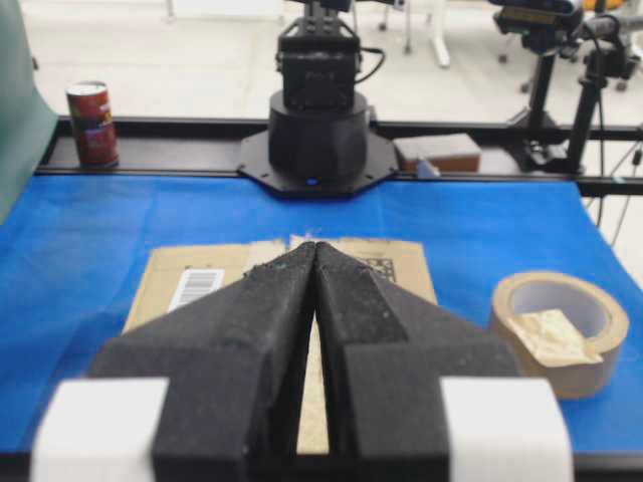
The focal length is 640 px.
Let me know the depth of the surface at (221,168).
Answer:
80.1 cm.
Let me know the depth of the surface at (176,377).
Answer:
6.8 cm.
Let me know the depth of the surface at (279,171).
Answer:
76.8 cm.
Let me know the depth of the surface at (376,430).
Answer:
6.3 cm.
Let me know the depth of the surface at (461,264).
Answer:
64.1 cm.
Let me know the depth of the surface at (56,438).
Answer:
6.2 cm.
